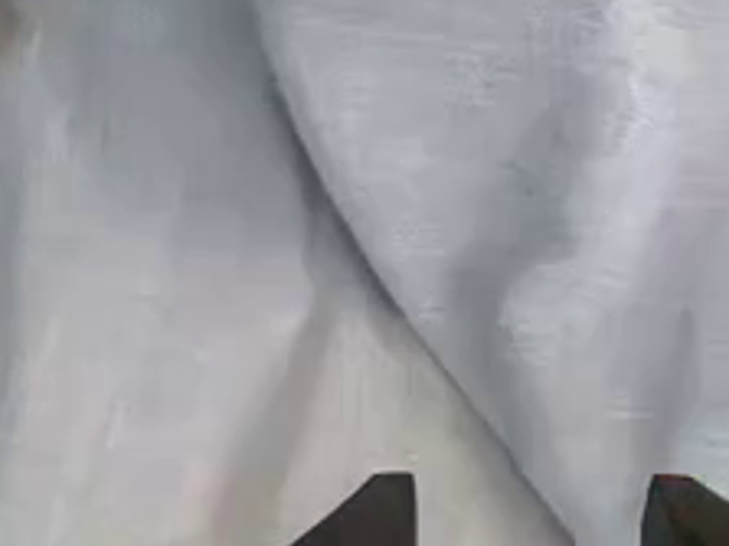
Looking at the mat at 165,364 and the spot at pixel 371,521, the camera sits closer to the spot at pixel 371,521.
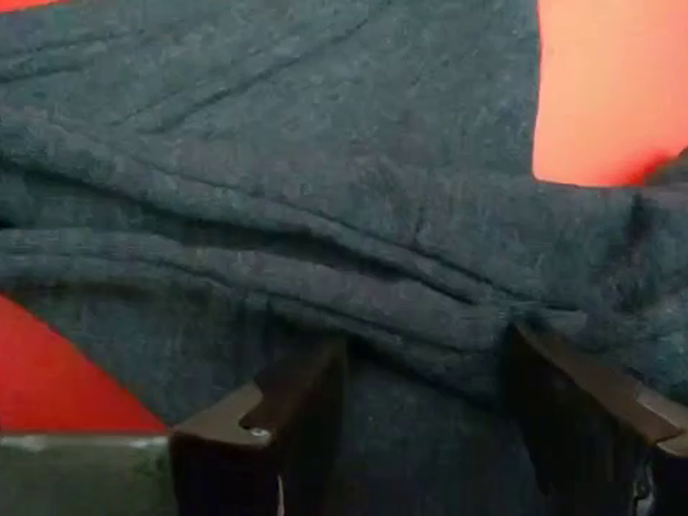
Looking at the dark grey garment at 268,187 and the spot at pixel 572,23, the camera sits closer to the dark grey garment at 268,187.
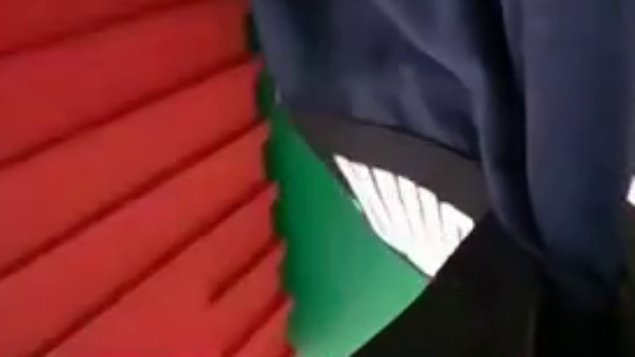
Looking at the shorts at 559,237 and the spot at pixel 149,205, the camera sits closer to the shorts at 559,237.
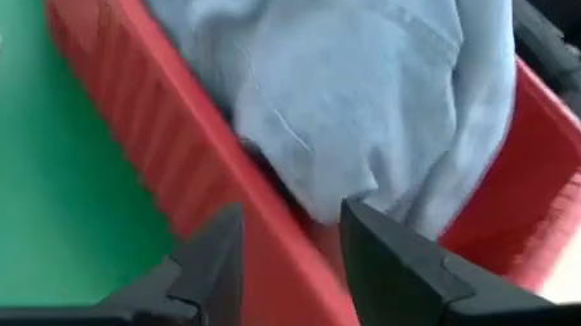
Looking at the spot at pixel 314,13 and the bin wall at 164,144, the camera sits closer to the spot at pixel 314,13.
